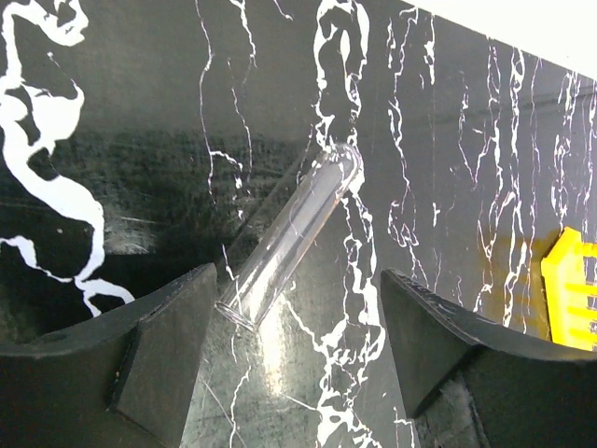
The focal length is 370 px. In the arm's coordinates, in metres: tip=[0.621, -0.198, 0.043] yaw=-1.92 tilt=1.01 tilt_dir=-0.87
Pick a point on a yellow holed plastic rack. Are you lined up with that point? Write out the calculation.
Yellow holed plastic rack: pixel (573, 321)
Where the gripper would land if it went straight down: (261, 266)
Offset right in the image: about 0.396 m
Offset up in the image: about -0.092 m
Image right, in the arm's axes = (cos(yaw), sin(yaw)) = (cos(-1.92), sin(-1.92)) = (-0.342, -0.940)
Image up, in the arm's axes = (-sin(yaw), cos(yaw)) = (0.940, -0.342)
Move = offset right * image right + offset up * image up = 0.396 * (-0.342, -0.940) + (-0.092) * (0.940, -0.342) = (-0.222, -0.341) m
Target = tip + move = (0.621, -0.198) + (-0.222, -0.341) = (0.399, -0.539) m
Distance to move = sqrt((-0.222)^2 + (-0.341)^2) = 0.407 m
Lined up (within 0.02 m)? 0.407 >= 0.02, so no
